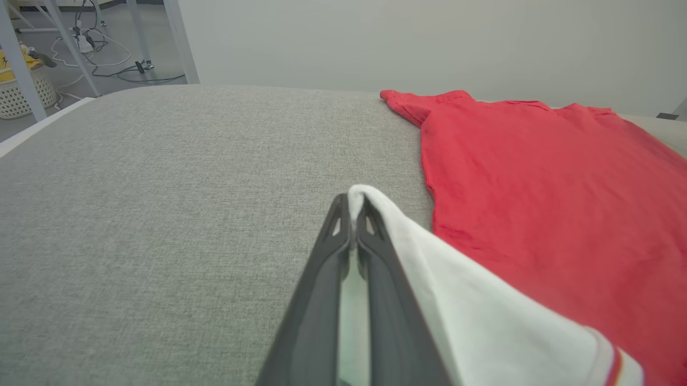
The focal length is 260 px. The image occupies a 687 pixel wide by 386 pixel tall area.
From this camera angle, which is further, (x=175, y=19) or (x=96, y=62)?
(x=96, y=62)

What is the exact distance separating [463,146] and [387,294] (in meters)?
0.209

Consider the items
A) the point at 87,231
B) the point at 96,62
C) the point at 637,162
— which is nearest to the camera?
the point at 87,231

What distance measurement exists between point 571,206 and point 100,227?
1.123 ft

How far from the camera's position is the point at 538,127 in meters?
0.284

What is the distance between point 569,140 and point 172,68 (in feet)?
5.298

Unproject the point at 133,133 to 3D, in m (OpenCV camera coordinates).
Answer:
(-0.204, -0.049, 0.248)

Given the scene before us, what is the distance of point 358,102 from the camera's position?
32.6 cm

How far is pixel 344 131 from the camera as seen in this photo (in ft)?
0.861

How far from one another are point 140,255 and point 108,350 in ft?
0.168

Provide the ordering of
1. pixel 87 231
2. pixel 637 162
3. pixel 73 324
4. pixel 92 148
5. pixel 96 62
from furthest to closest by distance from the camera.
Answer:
pixel 96 62 → pixel 637 162 → pixel 92 148 → pixel 87 231 → pixel 73 324

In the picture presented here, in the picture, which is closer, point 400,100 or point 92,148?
point 92,148

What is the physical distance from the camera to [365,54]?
54.9 cm

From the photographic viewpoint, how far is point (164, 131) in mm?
249

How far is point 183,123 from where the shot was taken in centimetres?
26.1

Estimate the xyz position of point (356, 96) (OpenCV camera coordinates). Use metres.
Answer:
(0.016, -0.113, 0.340)

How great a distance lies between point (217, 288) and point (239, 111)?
0.201 meters

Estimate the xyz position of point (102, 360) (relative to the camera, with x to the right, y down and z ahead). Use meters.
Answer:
(-0.114, 0.084, 0.115)

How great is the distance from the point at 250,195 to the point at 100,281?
9.7 centimetres

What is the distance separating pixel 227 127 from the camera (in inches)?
10.10

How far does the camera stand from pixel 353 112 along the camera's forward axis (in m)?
0.296

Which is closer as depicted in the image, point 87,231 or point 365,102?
point 87,231

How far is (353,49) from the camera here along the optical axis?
1.778 ft
